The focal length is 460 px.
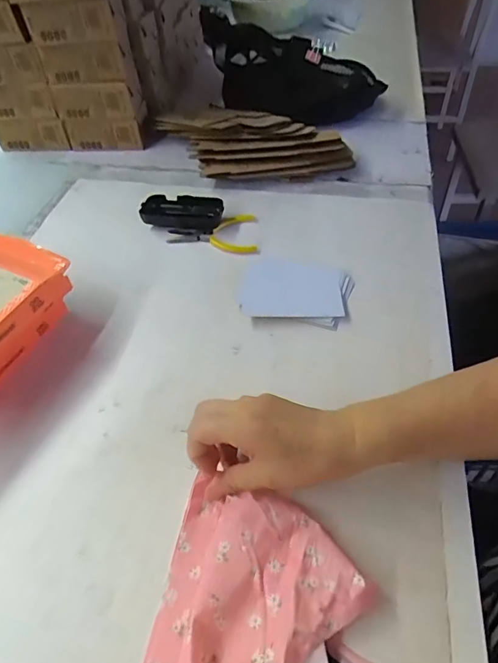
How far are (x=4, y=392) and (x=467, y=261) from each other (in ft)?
3.582

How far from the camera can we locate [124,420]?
0.437 meters

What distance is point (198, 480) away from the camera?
0.377 meters

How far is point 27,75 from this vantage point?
73.2 cm

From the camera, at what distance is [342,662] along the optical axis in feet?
0.971

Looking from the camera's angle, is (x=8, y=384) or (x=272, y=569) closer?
(x=272, y=569)

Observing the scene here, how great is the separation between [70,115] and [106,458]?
0.597 m

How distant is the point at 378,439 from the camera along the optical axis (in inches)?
13.05

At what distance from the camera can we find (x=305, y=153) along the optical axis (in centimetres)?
68.7

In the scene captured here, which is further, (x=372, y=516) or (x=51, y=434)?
(x=51, y=434)

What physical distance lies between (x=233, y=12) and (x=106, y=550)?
121.5 cm

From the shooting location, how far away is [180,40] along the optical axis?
89.3cm

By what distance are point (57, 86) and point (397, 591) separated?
79.7 cm

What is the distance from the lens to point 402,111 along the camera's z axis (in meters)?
0.857

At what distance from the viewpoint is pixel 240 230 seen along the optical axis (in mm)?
623

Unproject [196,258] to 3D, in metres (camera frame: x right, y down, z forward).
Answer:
(-0.066, -0.094, 0.603)

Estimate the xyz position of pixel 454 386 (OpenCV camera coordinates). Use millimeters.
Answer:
(161, 43, 350)

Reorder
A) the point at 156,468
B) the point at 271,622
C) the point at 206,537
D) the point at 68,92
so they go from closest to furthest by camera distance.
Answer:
the point at 271,622 < the point at 206,537 < the point at 156,468 < the point at 68,92

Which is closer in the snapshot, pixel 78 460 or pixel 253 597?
pixel 253 597

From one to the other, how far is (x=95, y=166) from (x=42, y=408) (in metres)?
0.469

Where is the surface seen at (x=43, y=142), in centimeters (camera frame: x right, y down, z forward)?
(-35.0, -32.3, 82.0)

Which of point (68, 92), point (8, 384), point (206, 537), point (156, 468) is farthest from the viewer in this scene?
point (68, 92)

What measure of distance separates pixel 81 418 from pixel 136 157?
0.498 metres
